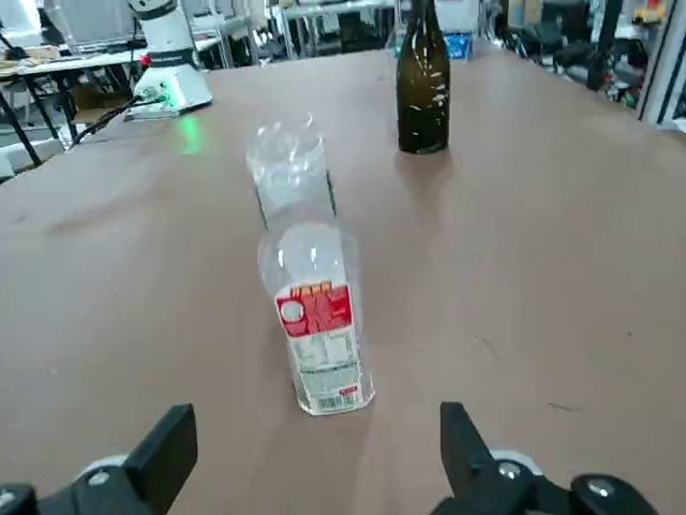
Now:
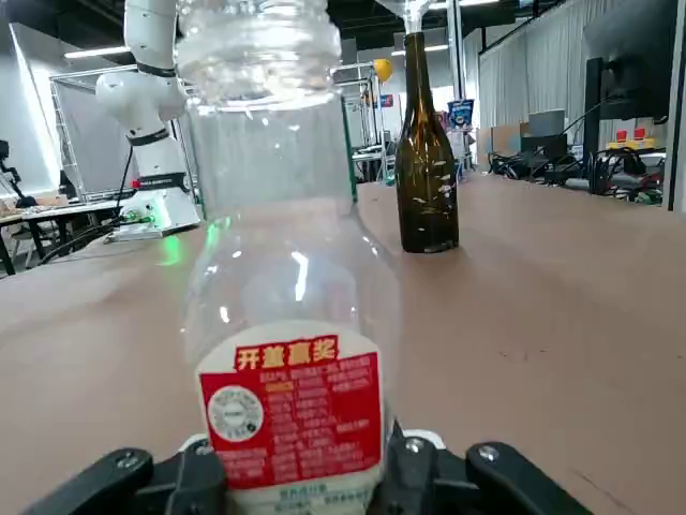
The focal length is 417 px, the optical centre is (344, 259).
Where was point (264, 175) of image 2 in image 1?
[307, 208]
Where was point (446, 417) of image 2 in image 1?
[405, 294]
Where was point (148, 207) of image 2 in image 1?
[162, 85]
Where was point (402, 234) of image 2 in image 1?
[399, 134]
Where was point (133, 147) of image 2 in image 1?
[140, 19]
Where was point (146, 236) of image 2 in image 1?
[163, 115]
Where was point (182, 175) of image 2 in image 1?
[191, 51]
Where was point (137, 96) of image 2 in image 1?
out of view
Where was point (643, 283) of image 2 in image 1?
[576, 198]
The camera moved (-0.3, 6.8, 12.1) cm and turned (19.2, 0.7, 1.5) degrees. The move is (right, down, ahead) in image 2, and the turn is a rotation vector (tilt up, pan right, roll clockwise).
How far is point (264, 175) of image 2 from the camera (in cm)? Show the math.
In image 1: (307, 208)
Lens distortion: small
Without the rotation = (307, 208) rotated by (-19.2, -0.7, -1.5) degrees = (302, 350)
Shift in y = 350 - 175 = 175 px
Pixels from centre = 350 - 259 = 91 px
Depth = (focal length * move down - pixels from centre * move ahead) / shift = (417 * 6.8 - 91 * 12.1) / 175 = (2835.6 - 1101.1) / 175 = 1734.5 / 175 = 9.9 cm
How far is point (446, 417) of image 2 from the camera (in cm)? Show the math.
In image 1: (405, 294)
Lens distortion: small
Without the rotation = (405, 294) rotated by (-19.2, -0.7, -1.5) degrees = (408, 443)
Shift in x = 408 - 446 = -38 px
Pixels from centre = 408 - 344 = 64 px
Depth = (focal length * move right - pixels from centre * move ahead) / shift = (417 * (-0.3) - 64 * 12.1) / (-38) = (-125.1 - 774.4) / (-38) = -899.5 / (-38) = 23.7 cm
